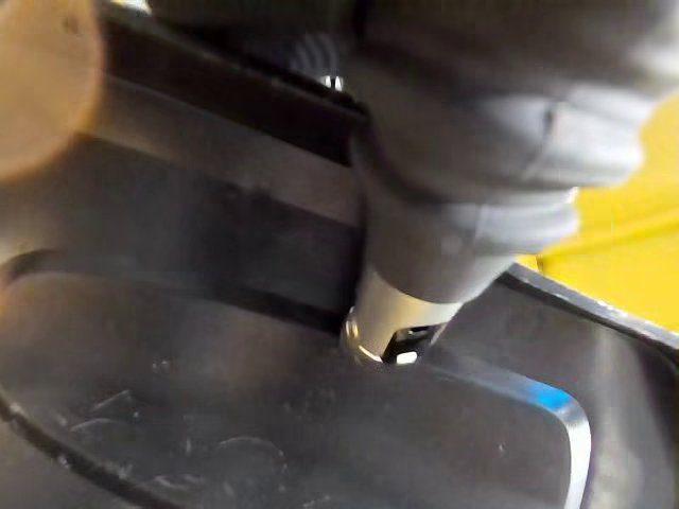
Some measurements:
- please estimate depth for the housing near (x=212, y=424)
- Measured from the camera, the housing near (x=212, y=424) is 0.116 metres away.
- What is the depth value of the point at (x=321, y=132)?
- From the lens, the point at (x=321, y=132) is about 0.096 metres away.
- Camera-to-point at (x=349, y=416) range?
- The distance between the lens and the point at (x=349, y=416) is 0.119 metres.
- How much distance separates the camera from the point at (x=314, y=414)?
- The range from the camera to the point at (x=314, y=414) is 0.119 metres.
